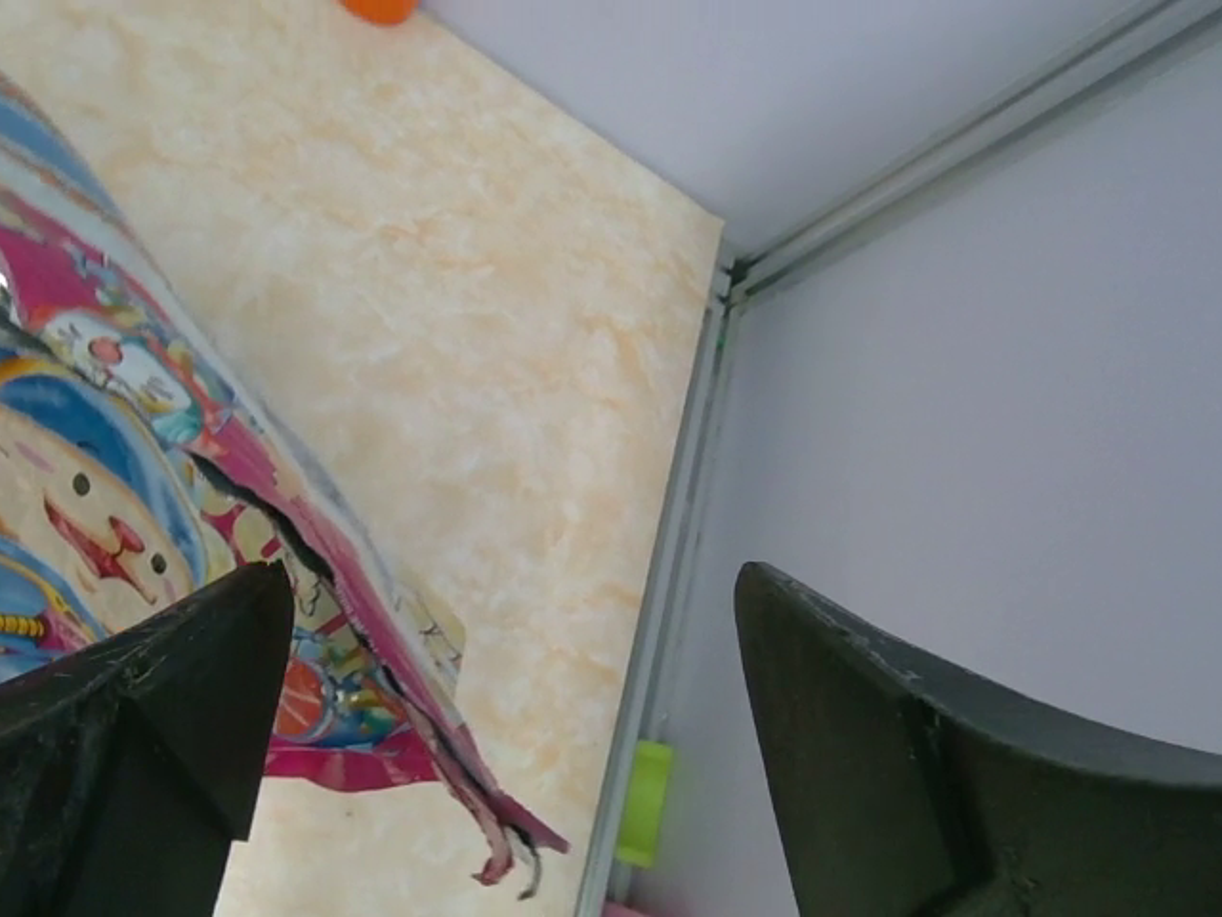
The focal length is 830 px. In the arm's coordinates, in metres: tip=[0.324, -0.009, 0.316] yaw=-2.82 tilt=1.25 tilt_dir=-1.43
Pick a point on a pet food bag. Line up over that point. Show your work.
Pet food bag: at (8, 463)
Spot straight below the gripper: (207, 684)
Error right in the picture ≈ -0.087 m
Error up in the picture ≈ 0.037 m
Picture right, in the arm's axes = (cos(yaw), sin(yaw)) = (cos(-2.82), sin(-2.82)) = (-0.949, -0.316)
Picture up, in the arm's axes = (-sin(yaw), cos(yaw)) = (0.316, -0.949)
Move = error right * picture right + error up * picture up = -0.087 * (-0.949, -0.316) + 0.037 * (0.316, -0.949) = (0.094, -0.008) m
Target = tip + move = (0.324, -0.009) + (0.094, -0.008) = (0.418, -0.017) m
Length of the move = sqrt(0.094^2 + (-0.008)^2) = 0.094 m
Lined up already (within 0.02 m)? 0.094 >= 0.02, so no
